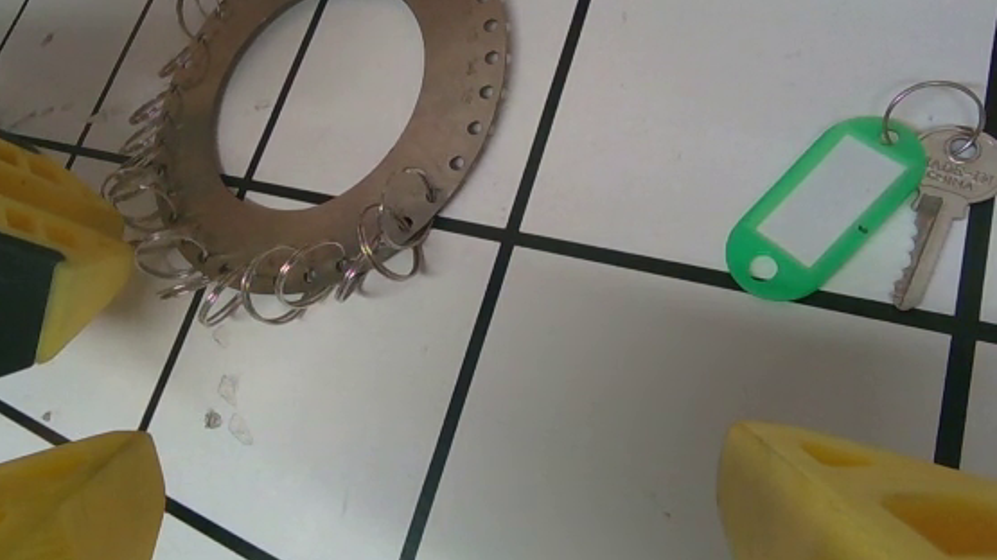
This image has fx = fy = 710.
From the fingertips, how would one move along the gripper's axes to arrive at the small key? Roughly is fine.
Right: 4 inches; up: 0 inches; forward: 3 inches
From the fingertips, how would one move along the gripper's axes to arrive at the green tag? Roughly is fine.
Right: 4 inches; up: 0 inches; forward: 3 inches
